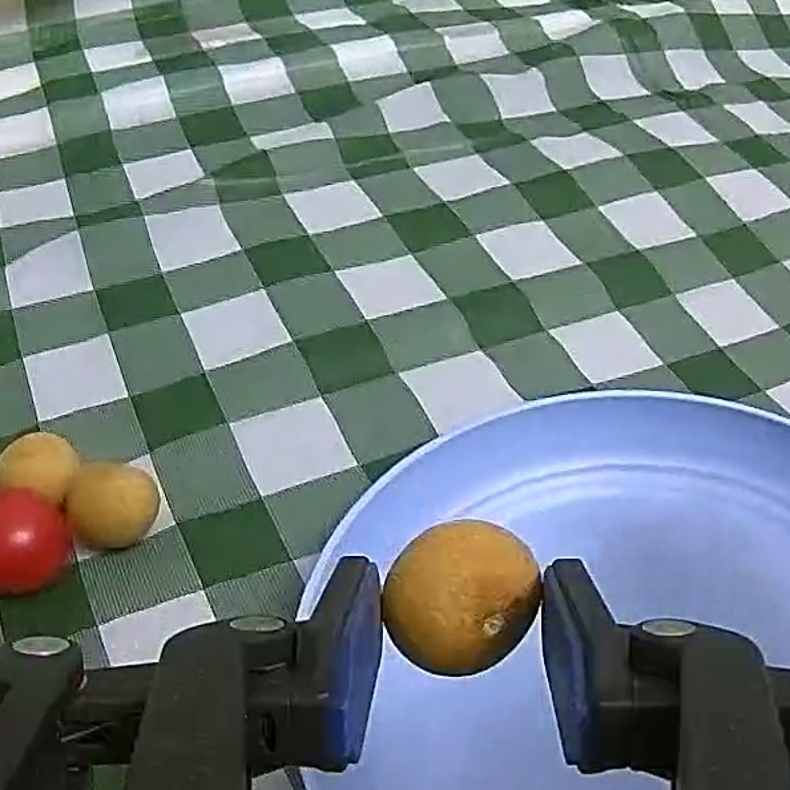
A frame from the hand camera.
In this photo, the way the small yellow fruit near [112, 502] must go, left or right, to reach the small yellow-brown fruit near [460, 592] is right.
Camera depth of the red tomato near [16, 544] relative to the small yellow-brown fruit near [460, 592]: farther.
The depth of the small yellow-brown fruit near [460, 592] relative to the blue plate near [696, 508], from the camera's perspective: closer.
